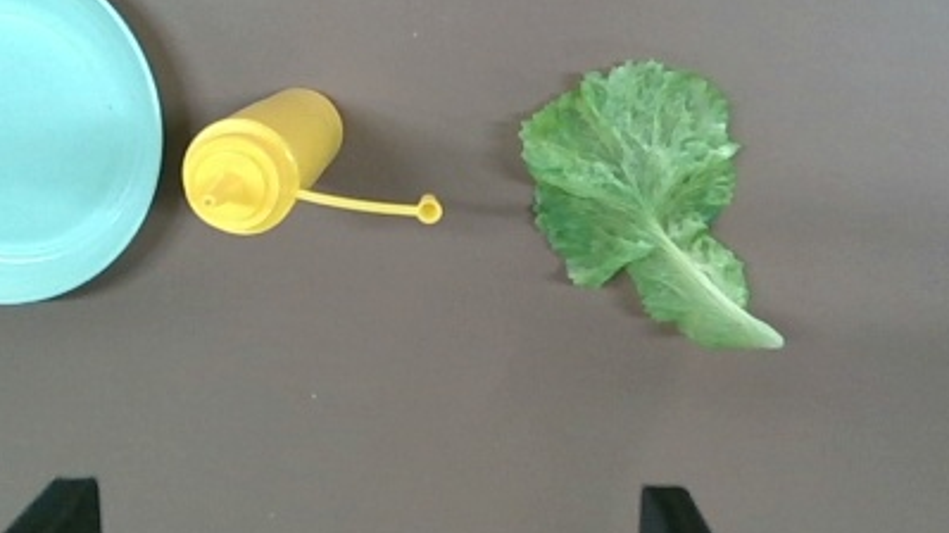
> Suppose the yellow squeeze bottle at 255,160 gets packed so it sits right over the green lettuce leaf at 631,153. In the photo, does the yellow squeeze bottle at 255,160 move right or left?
right
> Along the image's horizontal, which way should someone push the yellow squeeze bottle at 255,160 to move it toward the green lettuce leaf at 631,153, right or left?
right
